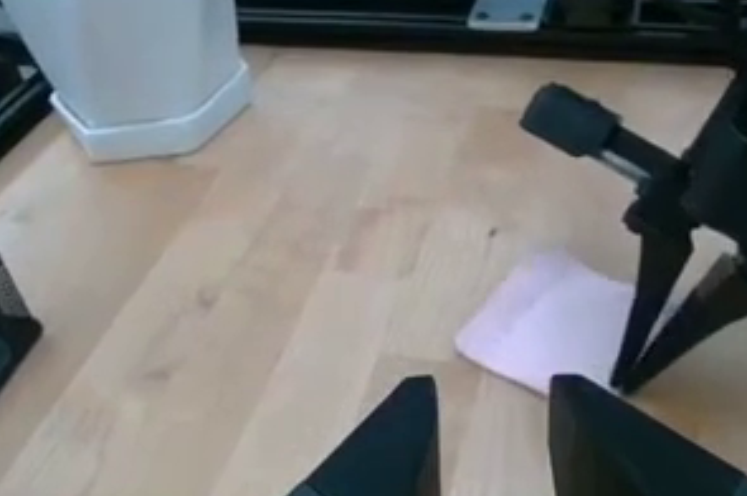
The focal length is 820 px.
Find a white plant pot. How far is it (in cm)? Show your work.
Location: (120, 6)
Endpoints: (20, 35), (230, 2)
Span in pixels = √((230 - 20)² + (35 - 2)²) = 213 px
Actual span ≈ 12.5 cm
Distance from the camera = focal length · actual span / span in pixels = 820 · 12.5 / 213 = 48.1 cm
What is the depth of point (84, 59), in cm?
47.2
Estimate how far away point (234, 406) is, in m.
0.366
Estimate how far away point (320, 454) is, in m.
0.344
